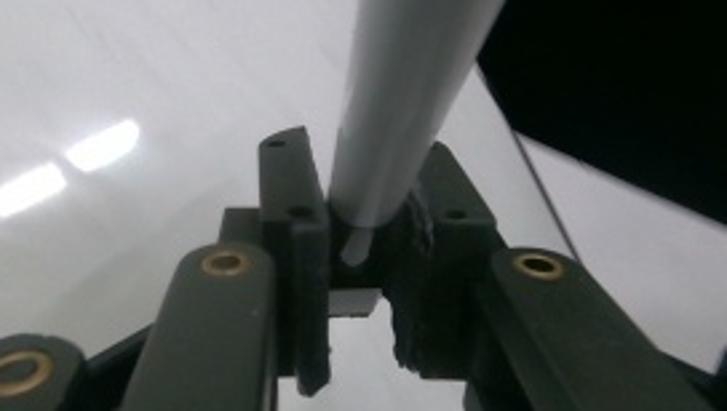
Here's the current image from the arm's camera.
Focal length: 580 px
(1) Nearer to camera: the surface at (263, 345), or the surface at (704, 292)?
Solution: surface at (263, 345)
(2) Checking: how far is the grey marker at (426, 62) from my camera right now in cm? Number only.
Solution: 6.3
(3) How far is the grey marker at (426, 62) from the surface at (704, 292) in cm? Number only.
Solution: 37.9
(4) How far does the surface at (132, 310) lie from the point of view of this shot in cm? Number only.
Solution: 27.5
